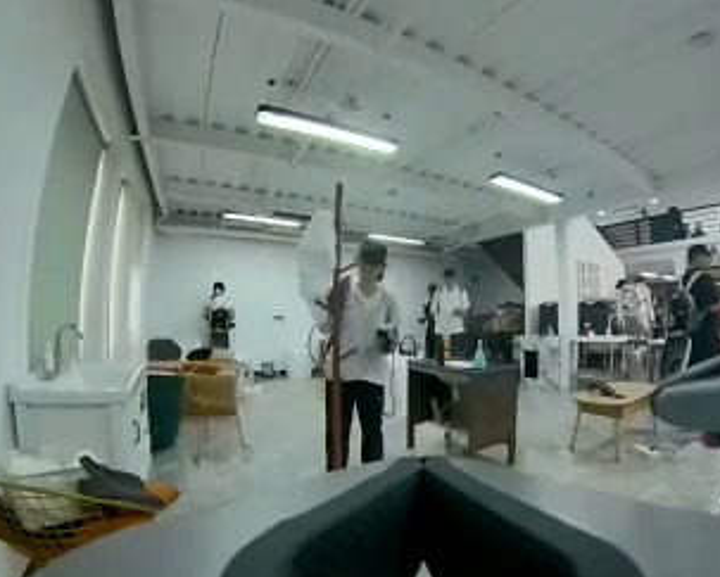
Of pixel (533, 214) and pixel (96, 169), the shallower in depth is pixel (96, 169).
From the lens, pixel (554, 468) is about 7.2 ft away.
Between pixel (226, 471) and pixel (509, 347), the one closer to the camera is pixel (226, 471).
The distance from the camera to pixel (188, 81) is 8.6 ft.
From the viewpoint of this photo, pixel (379, 81) is 8.5 ft away.
